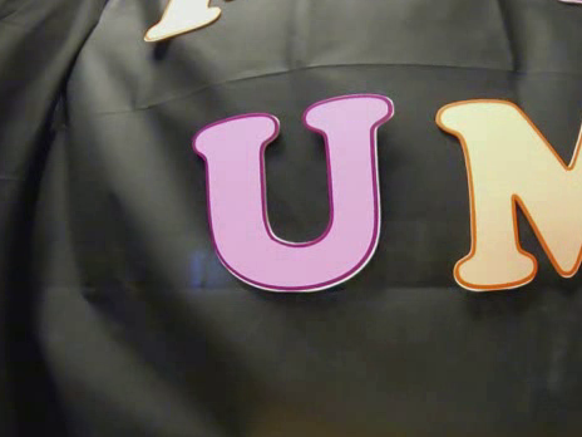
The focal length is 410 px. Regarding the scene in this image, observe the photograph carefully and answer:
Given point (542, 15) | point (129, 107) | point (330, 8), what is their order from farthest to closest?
point (129, 107) → point (330, 8) → point (542, 15)

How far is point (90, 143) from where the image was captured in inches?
30.03

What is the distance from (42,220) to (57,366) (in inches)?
13.39

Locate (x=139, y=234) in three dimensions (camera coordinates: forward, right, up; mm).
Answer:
(674, -266, -21)

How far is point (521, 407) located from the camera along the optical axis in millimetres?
430

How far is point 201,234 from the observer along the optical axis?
62.9cm

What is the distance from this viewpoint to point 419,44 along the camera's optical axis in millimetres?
586

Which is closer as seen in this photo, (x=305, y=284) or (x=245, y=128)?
(x=305, y=284)

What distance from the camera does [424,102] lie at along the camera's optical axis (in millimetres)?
550

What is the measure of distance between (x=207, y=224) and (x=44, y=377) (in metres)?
0.52

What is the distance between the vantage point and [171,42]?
30.93 inches

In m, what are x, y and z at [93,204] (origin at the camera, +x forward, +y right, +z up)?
(0.725, -0.388, 0.050)

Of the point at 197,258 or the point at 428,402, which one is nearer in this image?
the point at 428,402

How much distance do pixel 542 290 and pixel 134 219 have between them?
26.01 inches

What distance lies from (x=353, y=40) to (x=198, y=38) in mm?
333

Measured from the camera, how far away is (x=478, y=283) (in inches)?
18.75

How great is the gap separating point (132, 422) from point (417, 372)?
0.52 meters

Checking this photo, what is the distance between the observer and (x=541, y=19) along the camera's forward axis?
1.751ft

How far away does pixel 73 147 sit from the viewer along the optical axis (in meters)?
0.78

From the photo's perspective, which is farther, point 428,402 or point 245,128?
point 245,128

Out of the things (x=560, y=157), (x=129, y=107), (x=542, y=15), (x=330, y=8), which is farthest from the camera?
(x=129, y=107)

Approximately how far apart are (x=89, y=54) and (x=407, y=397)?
112.6 centimetres

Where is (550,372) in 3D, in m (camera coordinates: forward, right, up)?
(0.422, 0.349, -0.226)
